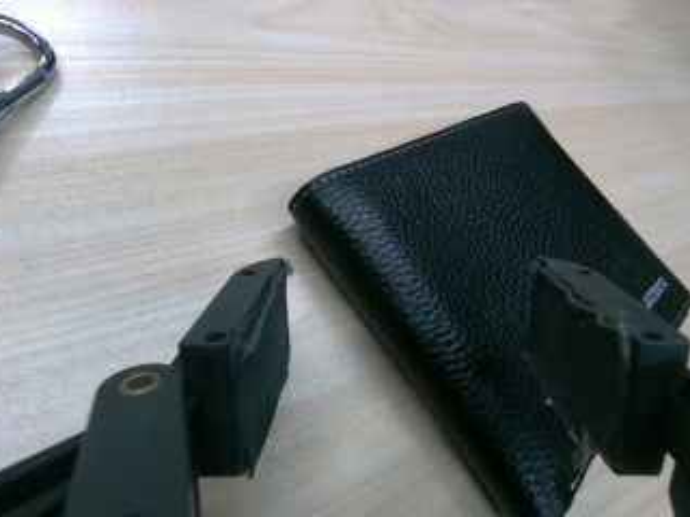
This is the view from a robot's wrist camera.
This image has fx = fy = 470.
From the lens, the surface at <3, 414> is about 3.6 inches away.
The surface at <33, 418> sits 3.6 inches from the camera.
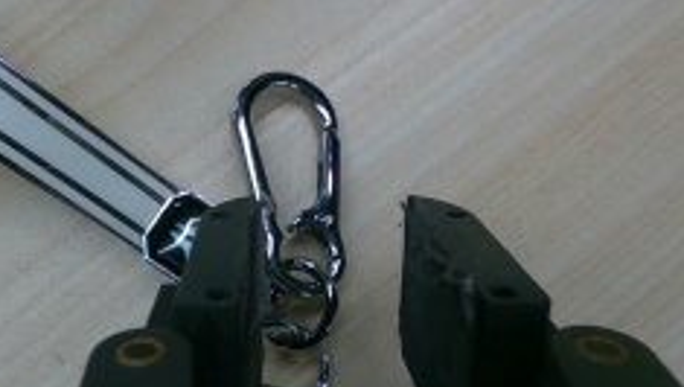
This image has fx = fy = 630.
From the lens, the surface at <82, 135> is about 4.9 inches away.
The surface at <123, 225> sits 4.8 inches from the camera.
